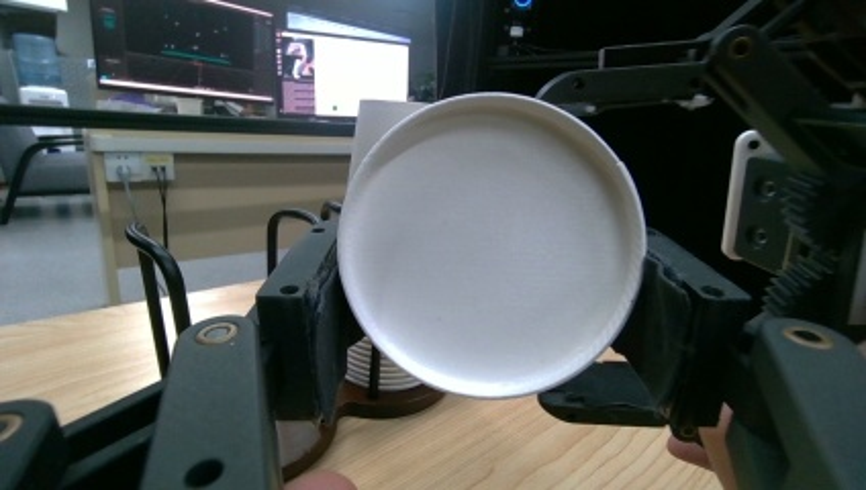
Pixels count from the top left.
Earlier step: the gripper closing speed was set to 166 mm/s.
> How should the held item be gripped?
Gently, by opposite sides of its rim.
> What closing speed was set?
166 mm/s
> gripper aperture needed for the item located at 493,243? Use inches. Digits only.
2.3
> I'd like the distance from the camera to the item located at 493,243. Use inches. Digits only.
3.6
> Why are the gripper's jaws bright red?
They aren't; they're black.
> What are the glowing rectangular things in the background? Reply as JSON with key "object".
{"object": "computer monitors"}
